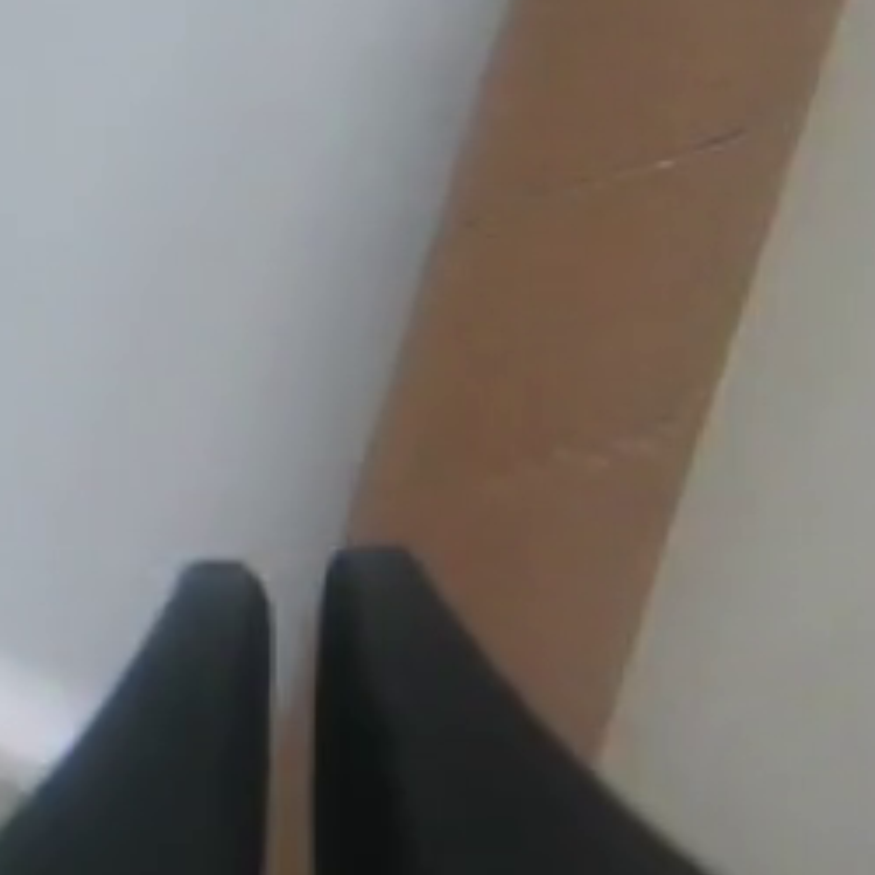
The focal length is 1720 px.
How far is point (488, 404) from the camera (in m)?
0.244
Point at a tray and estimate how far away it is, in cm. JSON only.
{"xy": [54, 68], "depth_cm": 30.5}
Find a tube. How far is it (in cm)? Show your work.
Pixel: (680, 169)
Edges: (495, 58), (793, 151)
Size in the image = sqrt((793 - 495)^2 + (151 - 58)^2) = 312 px
True size: about 4.3 cm
Depth = focal length * true size / size in the image = 1720 * 4.3 / 312 = 23.7 cm
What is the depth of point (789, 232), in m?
0.290
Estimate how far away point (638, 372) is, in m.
0.240
